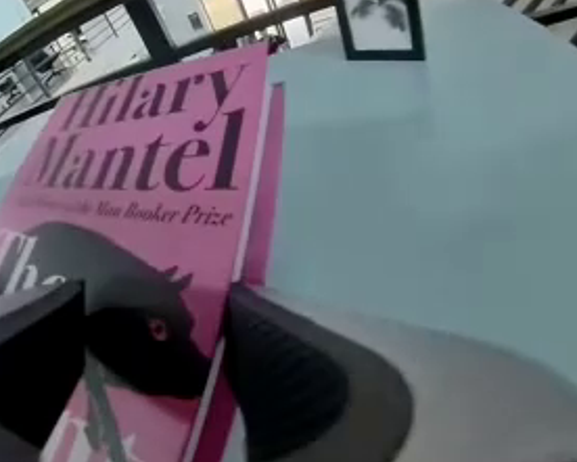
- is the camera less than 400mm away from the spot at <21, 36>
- nope
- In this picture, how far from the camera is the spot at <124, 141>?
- 124mm
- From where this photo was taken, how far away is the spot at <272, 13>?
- 579mm
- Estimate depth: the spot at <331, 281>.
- 259mm
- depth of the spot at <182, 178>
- 118mm
